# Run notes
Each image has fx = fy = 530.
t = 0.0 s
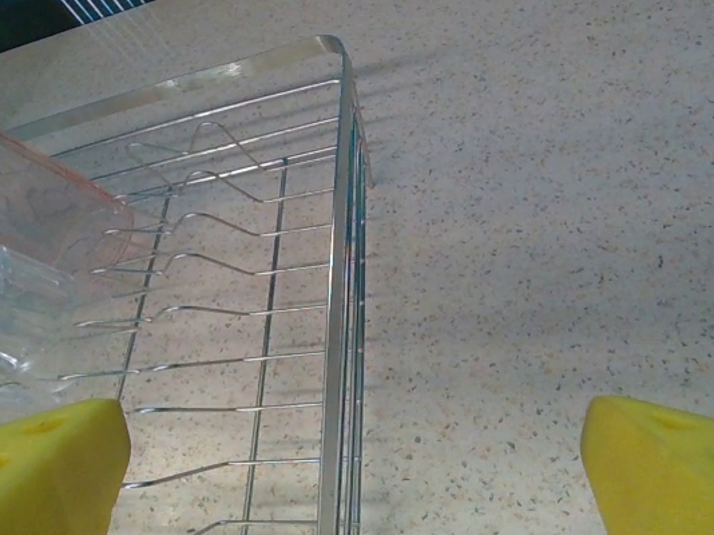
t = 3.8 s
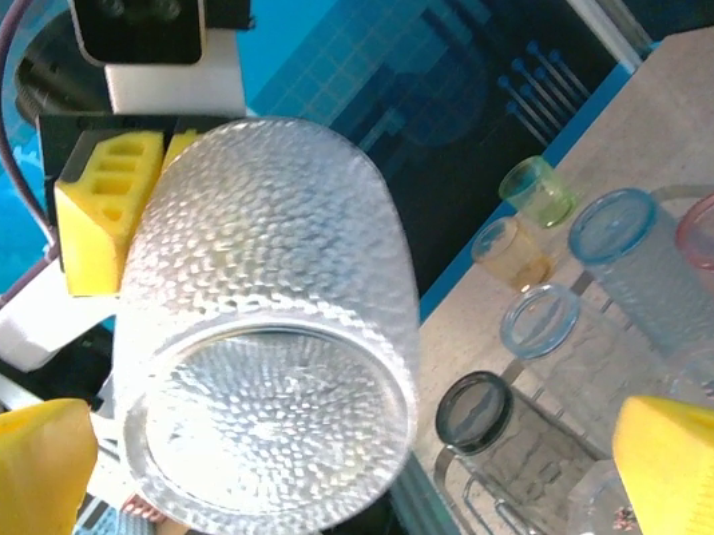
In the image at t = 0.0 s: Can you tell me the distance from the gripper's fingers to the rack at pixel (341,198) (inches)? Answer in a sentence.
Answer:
The distance from the fingertips to the rack at pixel (341,198) is 6.7 inches.
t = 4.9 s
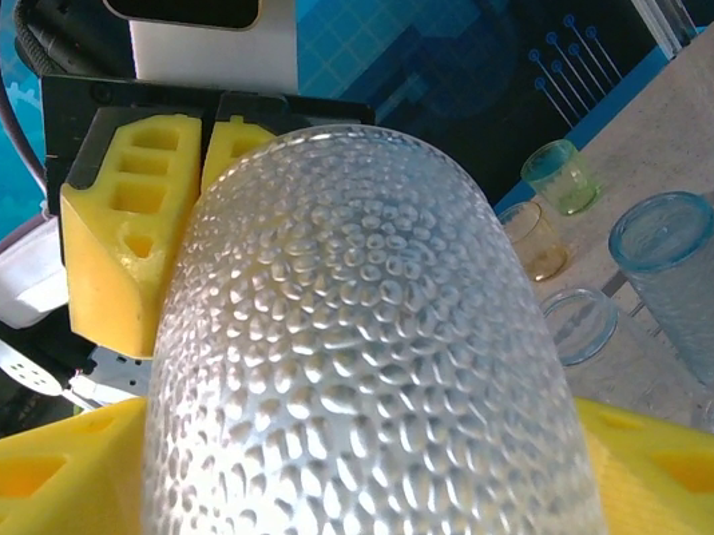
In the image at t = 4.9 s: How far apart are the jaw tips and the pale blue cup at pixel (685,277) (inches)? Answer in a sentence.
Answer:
Measured from the fingertips, the pale blue cup at pixel (685,277) is 11.9 inches away.
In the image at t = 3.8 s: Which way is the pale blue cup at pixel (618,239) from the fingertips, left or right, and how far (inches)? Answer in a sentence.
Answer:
The TCP must translate sideways to align with the pale blue cup at pixel (618,239), by 7.2 inches to the right.
